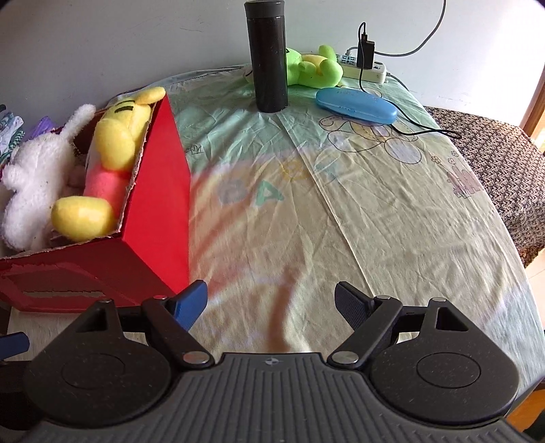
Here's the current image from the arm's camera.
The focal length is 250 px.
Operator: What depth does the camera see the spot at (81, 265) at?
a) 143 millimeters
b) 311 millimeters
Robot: a)
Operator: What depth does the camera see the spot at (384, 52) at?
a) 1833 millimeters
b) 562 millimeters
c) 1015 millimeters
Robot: b)
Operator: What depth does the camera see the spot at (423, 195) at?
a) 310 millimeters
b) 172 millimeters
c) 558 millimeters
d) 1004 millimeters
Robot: a)
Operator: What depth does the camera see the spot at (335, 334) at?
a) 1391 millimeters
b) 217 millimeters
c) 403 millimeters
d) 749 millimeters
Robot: b)
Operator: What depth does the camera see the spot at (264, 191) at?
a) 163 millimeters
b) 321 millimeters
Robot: b)
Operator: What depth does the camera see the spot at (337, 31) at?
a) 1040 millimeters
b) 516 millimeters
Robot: b)
